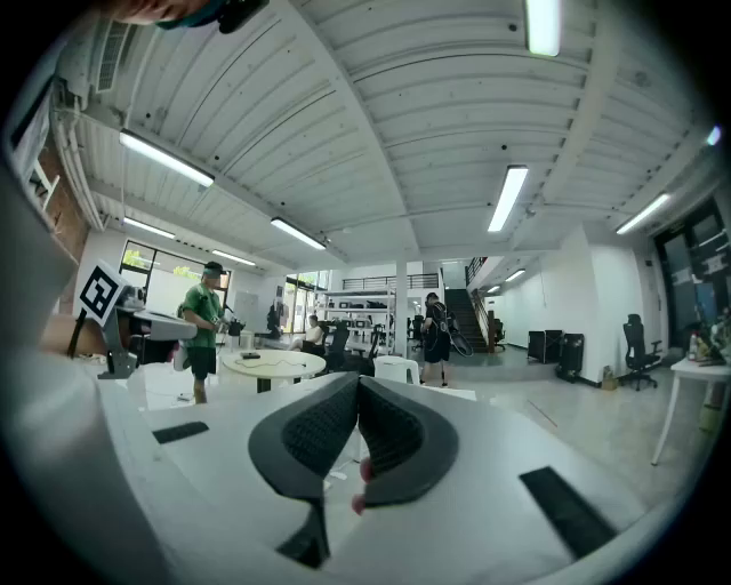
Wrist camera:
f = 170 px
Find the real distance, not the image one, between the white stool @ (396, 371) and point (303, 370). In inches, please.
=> About 36.1 in apart.
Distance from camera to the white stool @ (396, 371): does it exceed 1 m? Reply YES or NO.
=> NO
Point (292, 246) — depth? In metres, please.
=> 3.825 m, roughly.
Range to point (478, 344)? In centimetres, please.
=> Its depth is about 425.1 cm.
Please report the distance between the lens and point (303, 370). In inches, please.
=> I'd say 49.9 in.
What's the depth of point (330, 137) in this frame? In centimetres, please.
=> Maybe 131.7 cm.
